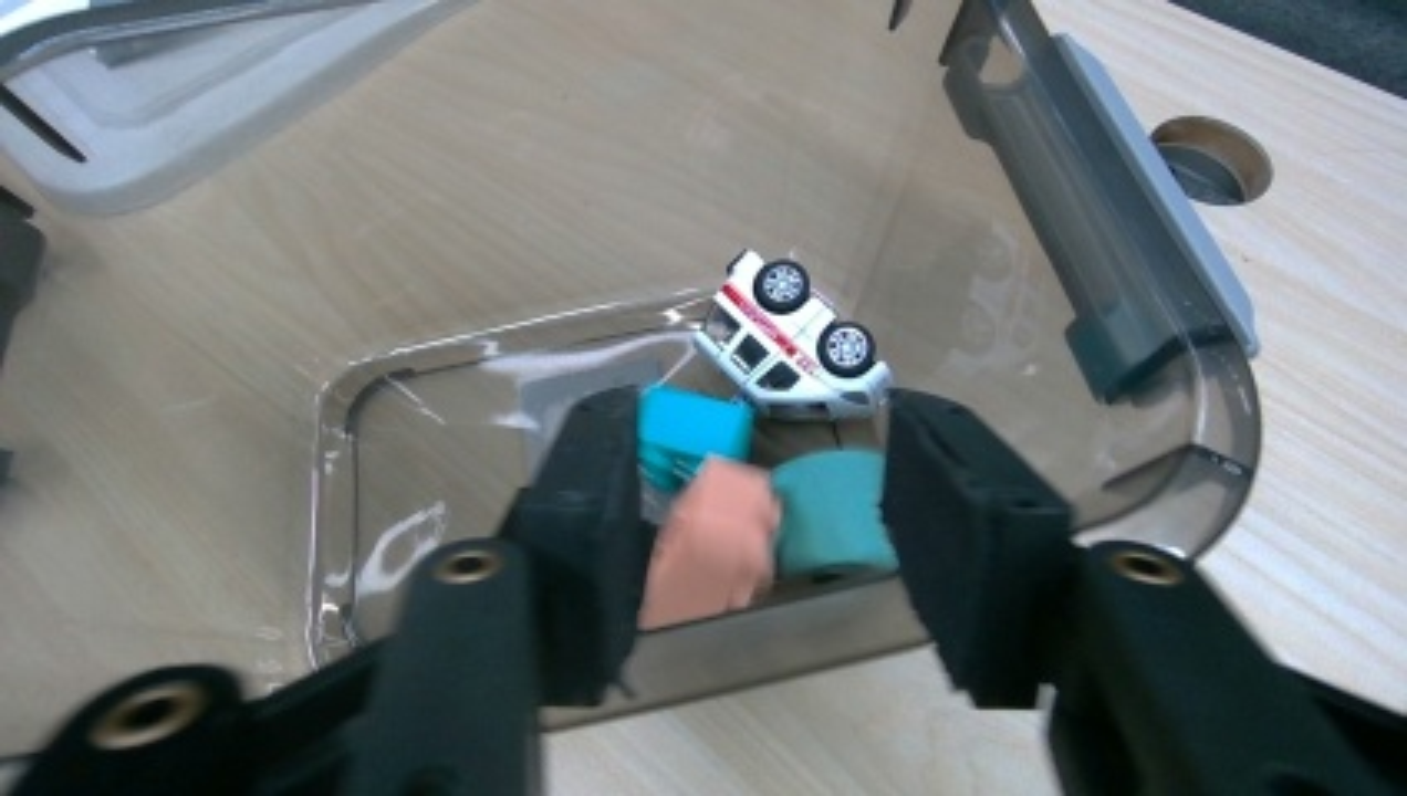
(1) Output the position of the toy car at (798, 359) relative to the camera: x, y, z in millimeters, axes x right, y down, z forward.
Solution: 29, -11, 218
